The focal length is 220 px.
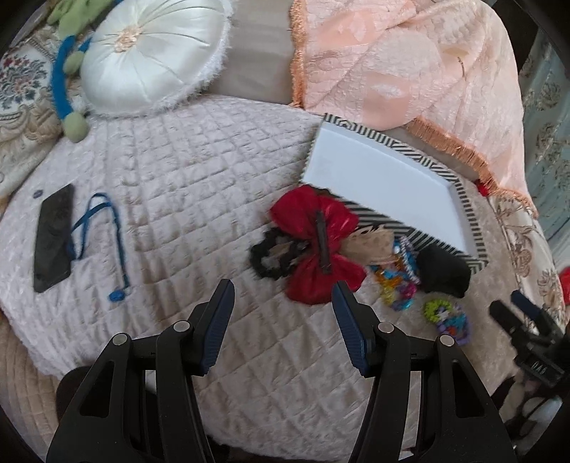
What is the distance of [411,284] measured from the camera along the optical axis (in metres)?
0.207

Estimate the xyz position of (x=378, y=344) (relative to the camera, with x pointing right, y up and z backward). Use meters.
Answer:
(0.036, -0.042, -0.069)

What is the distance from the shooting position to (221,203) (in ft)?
0.815

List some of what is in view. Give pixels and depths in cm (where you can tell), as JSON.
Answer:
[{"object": "red bow clip", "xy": [317, 242], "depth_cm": 18.4}, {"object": "black phone", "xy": [53, 239]}, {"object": "black scrunchie", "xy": [264, 252], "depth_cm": 20.6}, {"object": "blue cord", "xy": [120, 249]}, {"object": "white round pillow", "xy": [150, 53]}]

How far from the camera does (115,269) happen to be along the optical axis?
0.568 feet

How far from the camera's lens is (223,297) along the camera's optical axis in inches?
3.78

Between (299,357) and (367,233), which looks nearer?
(299,357)

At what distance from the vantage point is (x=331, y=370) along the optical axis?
163 mm

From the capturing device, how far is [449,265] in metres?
0.204

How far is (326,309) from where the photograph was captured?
0.640ft

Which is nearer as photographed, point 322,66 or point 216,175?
point 216,175

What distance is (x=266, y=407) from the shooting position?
5.65 inches

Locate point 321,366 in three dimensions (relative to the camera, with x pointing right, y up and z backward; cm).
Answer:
(3.4, -11.5, -16.4)

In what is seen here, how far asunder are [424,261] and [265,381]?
212 mm

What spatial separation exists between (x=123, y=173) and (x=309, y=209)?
25.7 centimetres

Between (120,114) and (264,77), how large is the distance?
341mm

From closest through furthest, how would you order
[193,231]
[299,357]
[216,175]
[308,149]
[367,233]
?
1. [299,357]
2. [367,233]
3. [193,231]
4. [216,175]
5. [308,149]

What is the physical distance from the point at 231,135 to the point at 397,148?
31.6 centimetres
